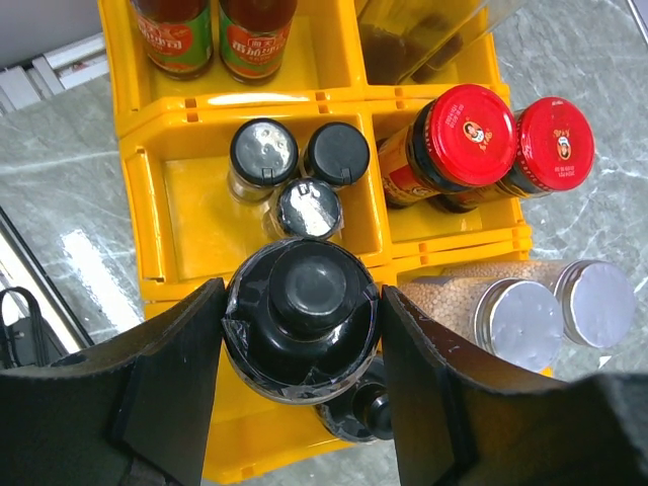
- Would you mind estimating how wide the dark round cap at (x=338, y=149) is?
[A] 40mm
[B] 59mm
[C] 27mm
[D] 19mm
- A
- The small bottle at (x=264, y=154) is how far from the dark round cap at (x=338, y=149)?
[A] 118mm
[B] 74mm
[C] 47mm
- C
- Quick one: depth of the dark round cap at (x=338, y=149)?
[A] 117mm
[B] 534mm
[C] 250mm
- C
